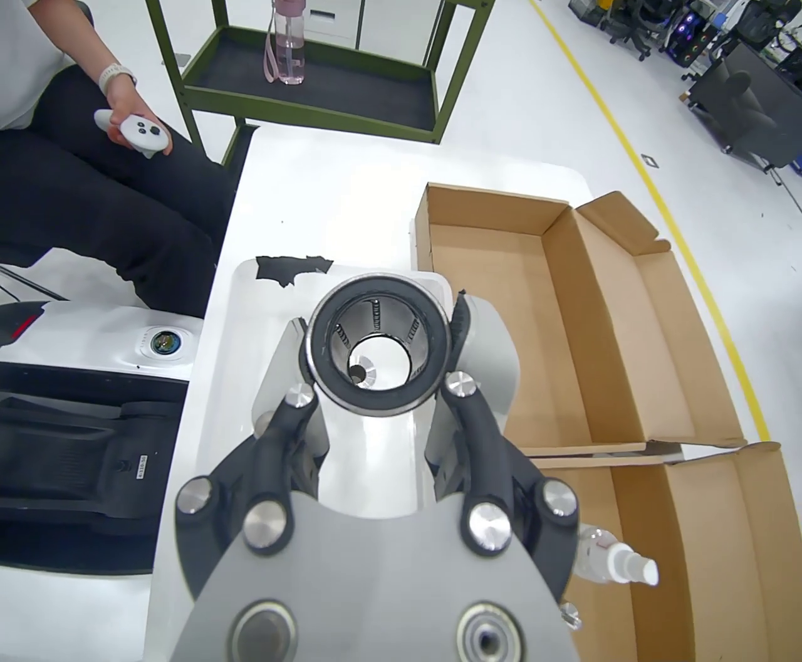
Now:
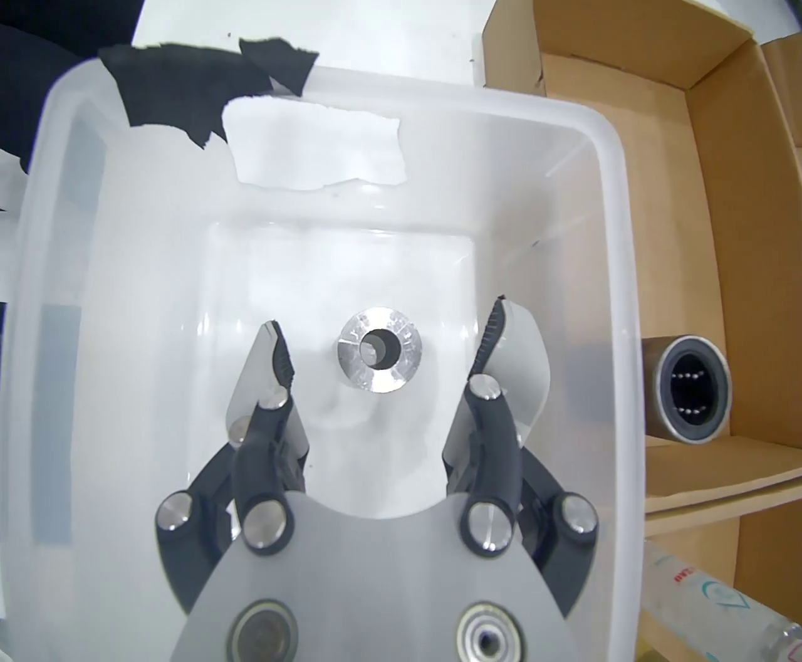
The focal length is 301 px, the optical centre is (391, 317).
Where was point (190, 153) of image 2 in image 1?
[275, 289]
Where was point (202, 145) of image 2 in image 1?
[284, 287]
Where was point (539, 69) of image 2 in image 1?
[429, 245]
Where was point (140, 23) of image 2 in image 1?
[233, 212]
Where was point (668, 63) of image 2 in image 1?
[522, 224]
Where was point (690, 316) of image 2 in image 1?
[548, 365]
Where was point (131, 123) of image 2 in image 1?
[257, 278]
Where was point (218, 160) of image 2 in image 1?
[286, 291]
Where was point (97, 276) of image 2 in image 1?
[233, 339]
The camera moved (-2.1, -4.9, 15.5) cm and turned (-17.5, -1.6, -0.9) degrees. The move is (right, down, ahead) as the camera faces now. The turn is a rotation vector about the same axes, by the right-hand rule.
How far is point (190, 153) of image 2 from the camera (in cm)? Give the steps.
In image 1: (275, 289)
Lens distortion: small
Without the rotation = (275, 289) rotated by (17.5, 1.6, 0.9) degrees = (277, 189)
Disparity in x = 277 - 190 = 87 px
Pixels from centre = 277 - 391 = -114 px
Depth = (focal length × move right - pixels from centre × move ahead) / disparity = (301 × (-2.1) - (-114) × 15.5) / 87 = (-632.1 - (-1767)) / 87 = 1134.9 / 87 = 13.0 cm
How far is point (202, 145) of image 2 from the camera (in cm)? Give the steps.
In image 1: (284, 287)
Lens distortion: small
Without the rotation = (284, 287) rotated by (17.5, 1.6, 0.9) degrees = (286, 187)
Disparity in x = 286 - 202 = 84 px
Pixels from centre = 286 - 391 = -105 px
Depth = (focal length × move right - pixels from centre × move ahead) / disparity = (301 × (-2.1) - (-105) × 15.5) / 84 = (-632.1 - (-1627.5)) / 84 = 995.4 / 84 = 11.8 cm
